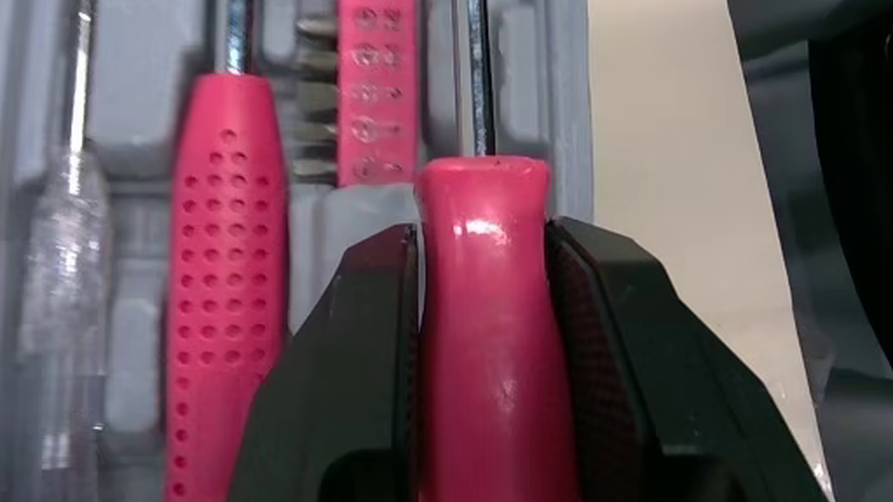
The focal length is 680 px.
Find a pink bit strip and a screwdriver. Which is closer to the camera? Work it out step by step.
Pink bit strip: pixel (372, 72), depth ≈ 13.6 cm
Screwdriver: pixel (477, 344), depth ≈ 8.3 cm
Comparison: 8.3 < 13.6
Answer: screwdriver
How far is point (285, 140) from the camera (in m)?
0.14
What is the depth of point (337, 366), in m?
0.07
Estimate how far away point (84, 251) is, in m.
0.13
